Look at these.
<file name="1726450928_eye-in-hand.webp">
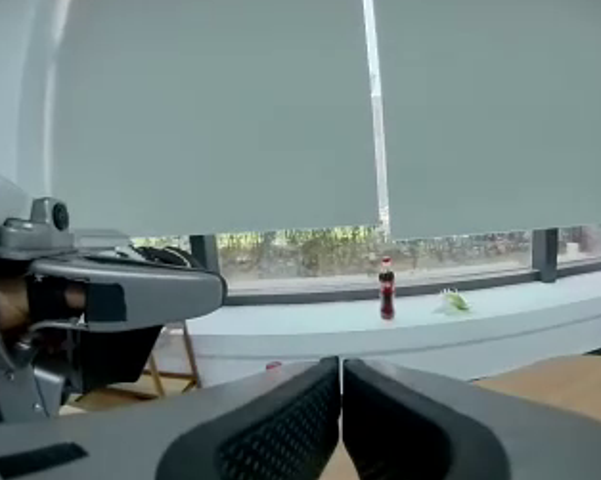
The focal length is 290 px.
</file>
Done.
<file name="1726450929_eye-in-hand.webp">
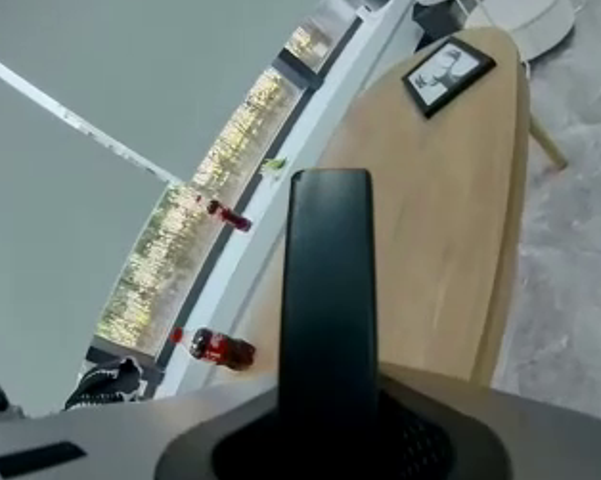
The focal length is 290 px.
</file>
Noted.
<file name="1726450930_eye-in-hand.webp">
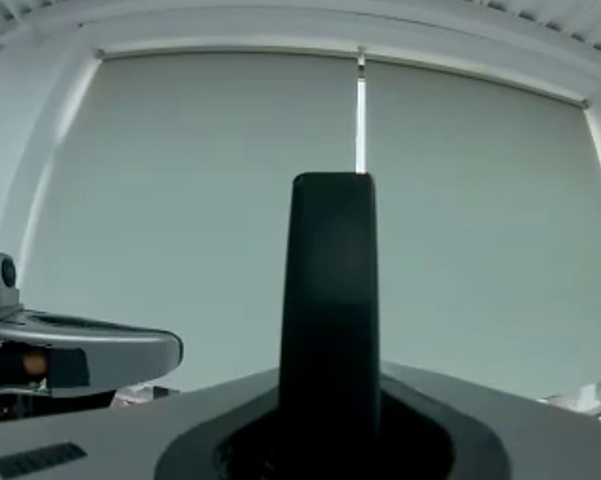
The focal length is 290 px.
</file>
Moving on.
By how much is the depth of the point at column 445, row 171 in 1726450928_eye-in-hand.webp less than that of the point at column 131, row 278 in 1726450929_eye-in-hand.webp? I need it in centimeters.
16.4

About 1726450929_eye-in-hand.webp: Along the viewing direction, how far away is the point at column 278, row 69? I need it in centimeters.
136.7

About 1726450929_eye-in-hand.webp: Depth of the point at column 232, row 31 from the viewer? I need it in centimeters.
111.5

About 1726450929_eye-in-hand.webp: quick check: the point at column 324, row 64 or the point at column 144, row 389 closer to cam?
point at column 144, row 389

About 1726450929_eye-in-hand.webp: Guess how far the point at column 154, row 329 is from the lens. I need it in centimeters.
125.9

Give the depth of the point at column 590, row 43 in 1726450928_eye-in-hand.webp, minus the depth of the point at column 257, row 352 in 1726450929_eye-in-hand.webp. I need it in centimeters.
27.7

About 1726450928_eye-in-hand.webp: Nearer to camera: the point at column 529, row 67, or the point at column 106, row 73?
point at column 529, row 67

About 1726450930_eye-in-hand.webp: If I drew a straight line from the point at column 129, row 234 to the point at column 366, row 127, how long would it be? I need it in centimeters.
117.2

